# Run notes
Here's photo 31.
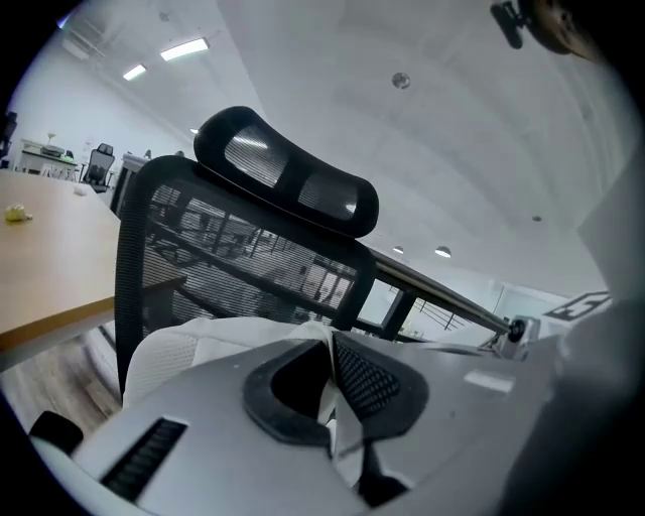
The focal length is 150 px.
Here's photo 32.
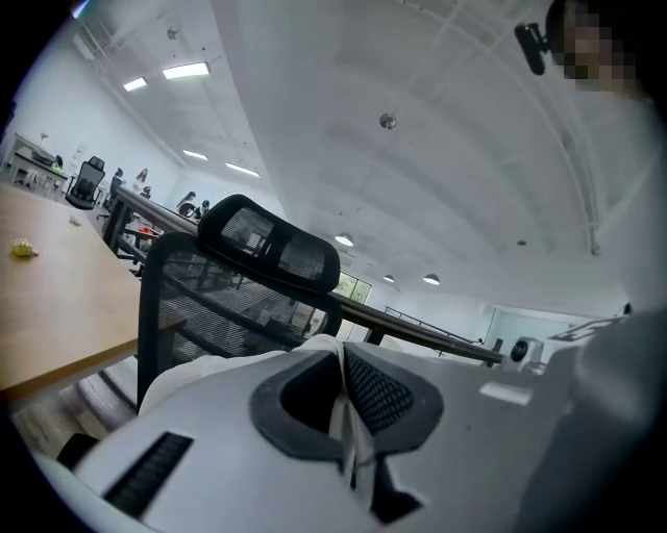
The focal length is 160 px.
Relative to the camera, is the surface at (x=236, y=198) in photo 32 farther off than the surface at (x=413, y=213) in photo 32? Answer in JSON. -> {"estimate": false}
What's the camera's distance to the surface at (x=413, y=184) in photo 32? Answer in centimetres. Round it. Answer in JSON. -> {"estimate_cm": 285}
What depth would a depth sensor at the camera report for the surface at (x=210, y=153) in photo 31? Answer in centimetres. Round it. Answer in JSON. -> {"estimate_cm": 17}
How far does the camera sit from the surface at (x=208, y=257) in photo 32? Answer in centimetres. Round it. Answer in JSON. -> {"estimate_cm": 29}
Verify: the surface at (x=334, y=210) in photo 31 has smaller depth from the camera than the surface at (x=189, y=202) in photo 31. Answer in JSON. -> {"estimate": false}
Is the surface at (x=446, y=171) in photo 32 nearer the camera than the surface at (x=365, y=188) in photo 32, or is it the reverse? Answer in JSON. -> {"estimate": "surface at (x=446, y=171) in photo 32"}
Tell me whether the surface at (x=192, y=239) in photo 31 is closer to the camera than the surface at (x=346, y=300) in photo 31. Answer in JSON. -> {"estimate": true}
